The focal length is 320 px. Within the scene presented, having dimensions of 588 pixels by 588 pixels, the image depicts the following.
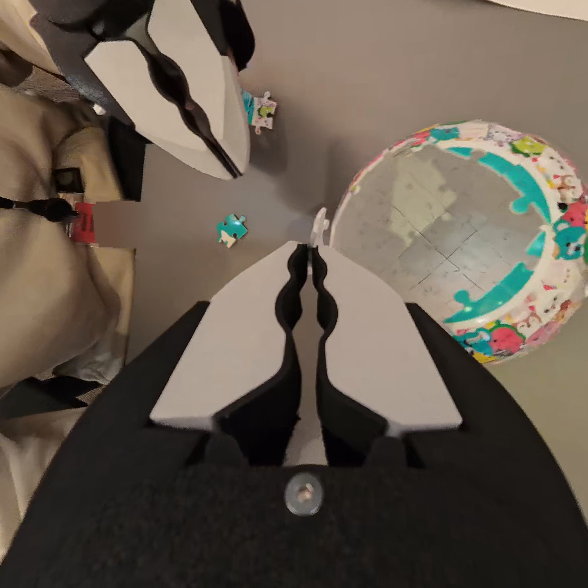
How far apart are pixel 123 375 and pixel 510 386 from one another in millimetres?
250

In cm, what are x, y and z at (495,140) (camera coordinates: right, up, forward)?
(8.0, 6.1, 11.8)

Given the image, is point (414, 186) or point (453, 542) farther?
point (414, 186)

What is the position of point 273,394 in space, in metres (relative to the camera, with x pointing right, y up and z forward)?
(-0.004, -0.021, 0.070)

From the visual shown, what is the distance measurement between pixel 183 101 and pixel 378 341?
0.603 feet

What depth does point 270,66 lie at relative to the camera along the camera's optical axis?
28.7cm

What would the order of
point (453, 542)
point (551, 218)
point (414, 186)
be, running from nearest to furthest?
point (453, 542) < point (551, 218) < point (414, 186)

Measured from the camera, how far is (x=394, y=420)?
64 millimetres

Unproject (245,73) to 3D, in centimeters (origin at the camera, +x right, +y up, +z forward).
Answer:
(-4.6, 21.8, 29.9)

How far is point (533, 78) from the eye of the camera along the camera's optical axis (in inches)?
7.86

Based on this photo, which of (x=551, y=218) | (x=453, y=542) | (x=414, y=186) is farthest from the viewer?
(x=414, y=186)

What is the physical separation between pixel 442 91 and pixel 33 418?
0.494 m

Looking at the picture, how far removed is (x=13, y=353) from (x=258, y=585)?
411 mm

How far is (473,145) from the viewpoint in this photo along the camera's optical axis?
11.8 centimetres

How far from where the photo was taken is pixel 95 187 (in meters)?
0.409

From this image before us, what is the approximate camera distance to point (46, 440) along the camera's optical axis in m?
0.331

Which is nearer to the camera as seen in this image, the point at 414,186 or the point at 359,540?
the point at 359,540

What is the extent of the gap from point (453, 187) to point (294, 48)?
24.7cm

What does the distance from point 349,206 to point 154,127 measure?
111 mm

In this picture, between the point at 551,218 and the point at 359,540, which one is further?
the point at 551,218

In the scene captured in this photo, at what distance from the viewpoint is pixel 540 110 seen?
200 millimetres

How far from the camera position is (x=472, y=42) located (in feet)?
0.699

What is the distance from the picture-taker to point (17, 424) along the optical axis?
1.123 ft
